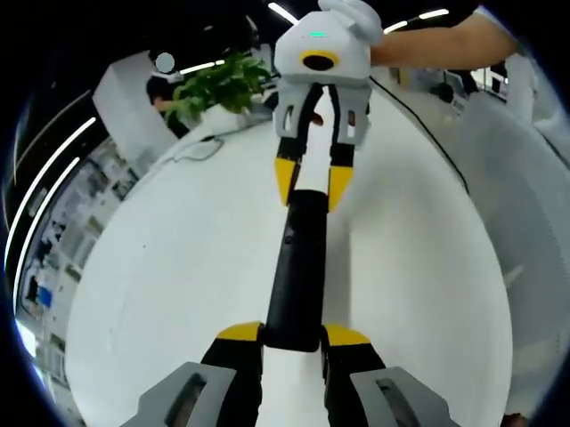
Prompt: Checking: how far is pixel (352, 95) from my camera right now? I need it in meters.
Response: About 0.139m.

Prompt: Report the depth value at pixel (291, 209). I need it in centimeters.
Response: About 17.6cm.

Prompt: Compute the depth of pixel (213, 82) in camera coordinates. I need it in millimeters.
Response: About 408mm.

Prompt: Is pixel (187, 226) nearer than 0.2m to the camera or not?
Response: No.

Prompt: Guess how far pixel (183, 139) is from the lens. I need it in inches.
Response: About 36.2in.

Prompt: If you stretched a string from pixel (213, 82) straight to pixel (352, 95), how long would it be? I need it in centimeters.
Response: About 52.4cm.

